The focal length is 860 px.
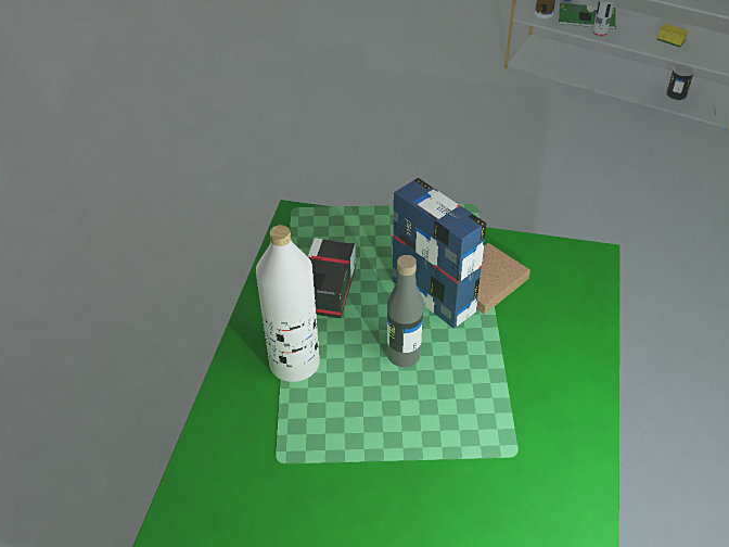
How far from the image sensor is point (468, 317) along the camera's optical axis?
1.576m

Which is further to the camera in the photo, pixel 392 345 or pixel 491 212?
pixel 491 212

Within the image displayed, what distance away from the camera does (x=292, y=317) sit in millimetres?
1364

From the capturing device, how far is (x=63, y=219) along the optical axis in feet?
8.896

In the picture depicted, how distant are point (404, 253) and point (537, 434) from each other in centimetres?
40.1

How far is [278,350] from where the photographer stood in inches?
56.17

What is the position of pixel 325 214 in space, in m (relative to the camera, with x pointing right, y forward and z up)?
(-0.080, 1.782, 0.123)

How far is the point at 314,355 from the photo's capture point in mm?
1464

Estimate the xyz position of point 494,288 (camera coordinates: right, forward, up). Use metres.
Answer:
(0.242, 1.594, -0.027)

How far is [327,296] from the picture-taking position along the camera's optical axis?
1.545 metres

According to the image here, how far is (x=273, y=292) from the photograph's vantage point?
132.3 cm

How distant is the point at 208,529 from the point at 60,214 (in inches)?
67.17

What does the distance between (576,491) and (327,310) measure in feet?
1.772

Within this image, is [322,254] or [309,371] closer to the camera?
[309,371]

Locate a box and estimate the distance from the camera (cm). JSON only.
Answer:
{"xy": [332, 275], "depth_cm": 156.3}

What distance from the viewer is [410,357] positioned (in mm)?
1484

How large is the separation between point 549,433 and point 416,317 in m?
0.290

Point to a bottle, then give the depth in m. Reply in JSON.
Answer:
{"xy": [405, 316], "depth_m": 1.404}

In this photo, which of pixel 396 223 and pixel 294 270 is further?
pixel 396 223
